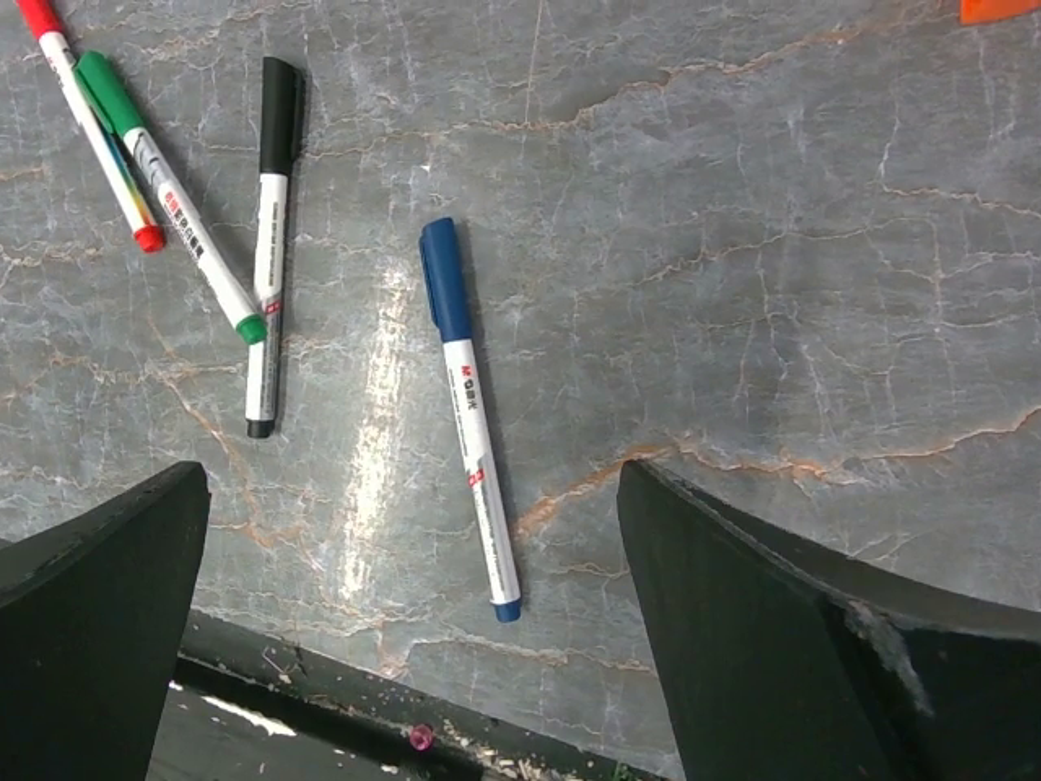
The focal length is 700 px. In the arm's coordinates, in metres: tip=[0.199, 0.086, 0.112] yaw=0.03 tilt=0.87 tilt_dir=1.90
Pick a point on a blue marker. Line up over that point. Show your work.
Blue marker: at (439, 248)
Spot straight below the gripper: (513, 423)
Offset right in the picture ≈ -0.023 m
Offset up in the picture ≈ 0.061 m
Picture right, in the arm's axes = (cos(yaw), sin(yaw)) = (cos(0.03), sin(0.03)) = (1.000, 0.030)
Picture up, in the arm's axes = (-sin(yaw), cos(yaw)) = (-0.030, 1.000)
Move = offset right * picture right + offset up * picture up = -0.023 * (1.000, 0.030) + 0.061 * (-0.030, 1.000) = (-0.025, 0.060) m
New position = tip + move = (0.199, 0.086) + (-0.025, 0.060) = (0.174, 0.146) m
Length of the move = sqrt((-0.025)^2 + 0.060^2) = 0.065 m
Lined up before the move (within 0.02 m)? 0.065 >= 0.02, so no
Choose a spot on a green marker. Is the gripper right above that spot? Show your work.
Green marker: at (100, 82)
Spot straight below the gripper: (513, 423)
Offset right in the picture ≈ -0.164 m
Offset up in the picture ≈ 0.132 m
Picture right, in the arm's axes = (cos(yaw), sin(yaw)) = (cos(0.03), sin(0.03)) = (1.000, 0.030)
Picture up, in the arm's axes = (-sin(yaw), cos(yaw)) = (-0.030, 1.000)
Move = offset right * picture right + offset up * picture up = -0.164 * (1.000, 0.030) + 0.132 * (-0.030, 1.000) = (-0.168, 0.127) m
New position = tip + move = (0.199, 0.086) + (-0.168, 0.127) = (0.031, 0.213) m
Length of the move = sqrt((-0.168)^2 + 0.127^2) = 0.211 m
Lined up (within 0.02 m)? 0.211 >= 0.02, so no
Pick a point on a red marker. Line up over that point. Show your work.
Red marker: at (90, 126)
Spot straight below the gripper: (513, 423)
Offset right in the picture ≈ -0.172 m
Offset up in the picture ≈ 0.116 m
Picture right, in the arm's axes = (cos(yaw), sin(yaw)) = (cos(0.03), sin(0.03)) = (1.000, 0.030)
Picture up, in the arm's axes = (-sin(yaw), cos(yaw)) = (-0.030, 1.000)
Move = offset right * picture right + offset up * picture up = -0.172 * (1.000, 0.030) + 0.116 * (-0.030, 1.000) = (-0.175, 0.111) m
New position = tip + move = (0.199, 0.086) + (-0.175, 0.111) = (0.024, 0.197) m
Length of the move = sqrt((-0.175)^2 + 0.111^2) = 0.207 m
Lined up before the move (within 0.02 m)? 0.207 >= 0.02, so no
